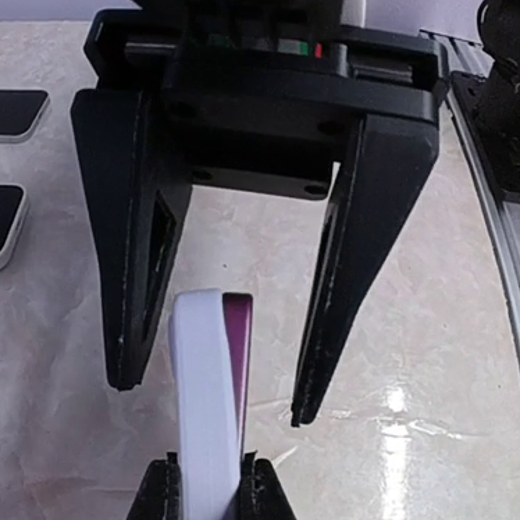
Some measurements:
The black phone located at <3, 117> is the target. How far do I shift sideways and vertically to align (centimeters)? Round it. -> left by 17 cm / up by 1 cm
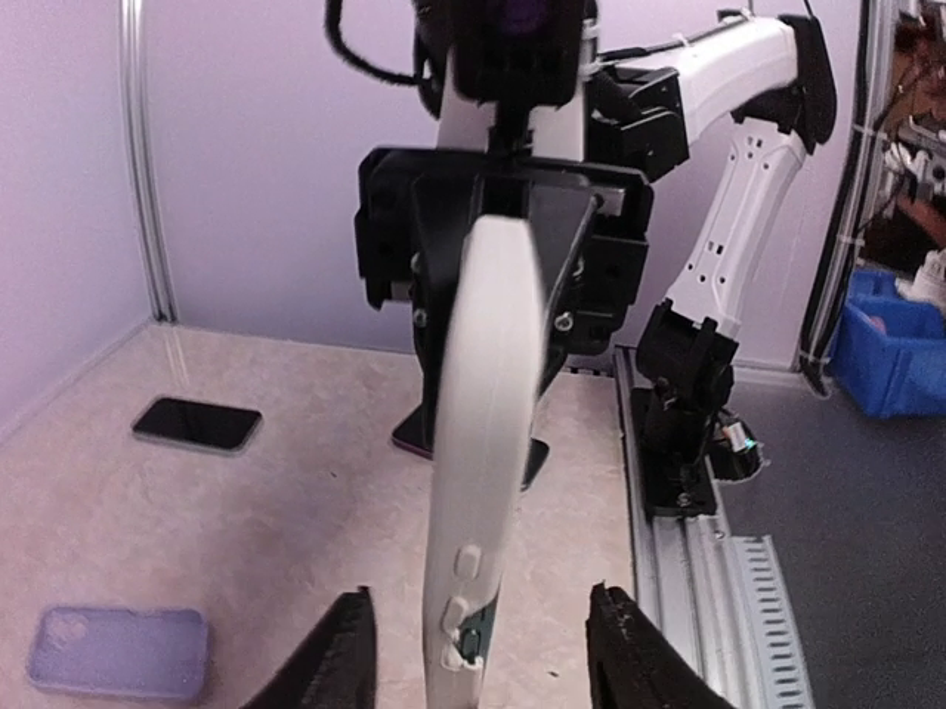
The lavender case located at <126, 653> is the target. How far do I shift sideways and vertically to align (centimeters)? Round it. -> left by 25 cm / down by 23 cm
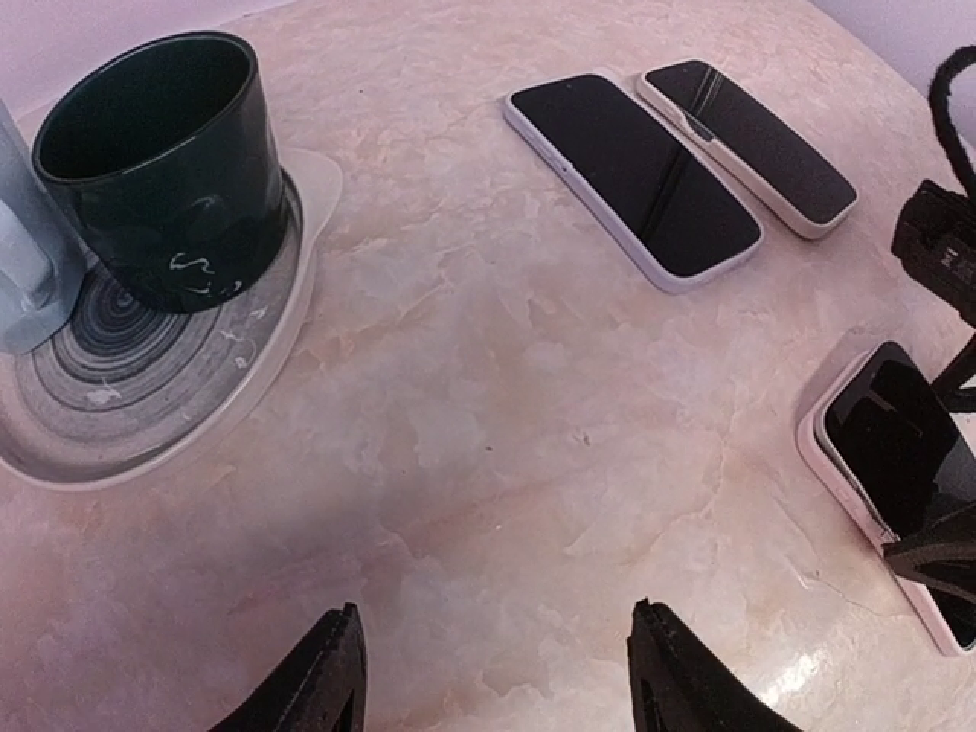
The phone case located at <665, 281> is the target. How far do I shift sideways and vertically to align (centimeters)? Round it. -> right by 8 cm / up by 2 cm
